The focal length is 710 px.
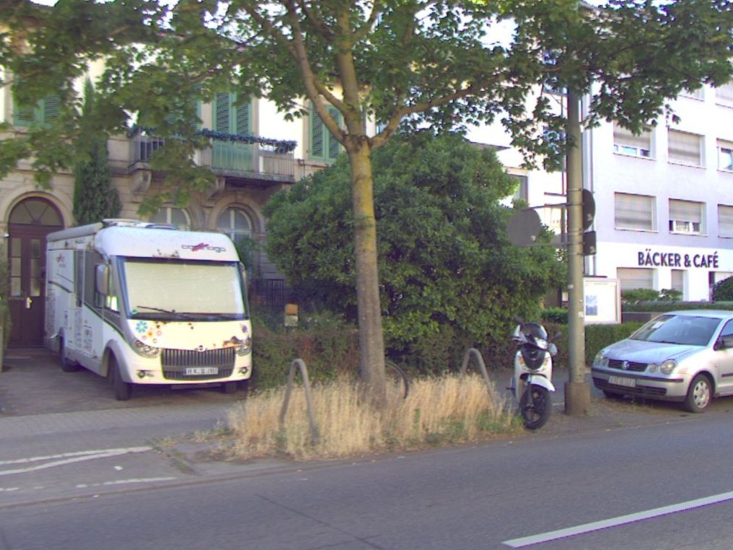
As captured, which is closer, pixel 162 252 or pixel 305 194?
pixel 162 252

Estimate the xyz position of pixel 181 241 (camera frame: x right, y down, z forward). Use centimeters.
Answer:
(-306, -53, 1154)

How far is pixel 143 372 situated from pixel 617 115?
7639 millimetres

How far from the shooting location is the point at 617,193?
28870 millimetres

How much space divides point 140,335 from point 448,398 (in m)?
4.63

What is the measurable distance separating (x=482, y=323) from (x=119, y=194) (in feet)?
29.9

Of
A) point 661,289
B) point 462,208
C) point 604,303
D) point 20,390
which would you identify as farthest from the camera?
point 661,289

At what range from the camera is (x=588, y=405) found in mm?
10529

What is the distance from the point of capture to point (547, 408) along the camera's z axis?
33.4ft

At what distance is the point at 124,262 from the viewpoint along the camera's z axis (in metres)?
11.0

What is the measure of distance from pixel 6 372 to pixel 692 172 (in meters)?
28.5

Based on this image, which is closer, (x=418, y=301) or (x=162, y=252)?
(x=162, y=252)

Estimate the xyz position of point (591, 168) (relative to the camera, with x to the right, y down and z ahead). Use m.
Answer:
(8.51, -3.87, 27.62)

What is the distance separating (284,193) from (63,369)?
5941 millimetres

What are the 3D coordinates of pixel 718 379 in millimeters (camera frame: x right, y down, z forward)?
(5493, 1568, 11491)

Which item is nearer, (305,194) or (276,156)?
(305,194)

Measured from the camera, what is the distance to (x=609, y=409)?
10298 mm

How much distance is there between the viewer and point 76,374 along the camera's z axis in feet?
41.5

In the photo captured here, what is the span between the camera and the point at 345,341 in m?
12.8

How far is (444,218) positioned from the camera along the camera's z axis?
13285 millimetres

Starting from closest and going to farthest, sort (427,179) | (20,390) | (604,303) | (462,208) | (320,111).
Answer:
(320,111)
(20,390)
(427,179)
(462,208)
(604,303)

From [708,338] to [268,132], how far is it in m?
12.0

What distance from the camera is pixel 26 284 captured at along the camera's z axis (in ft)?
54.4
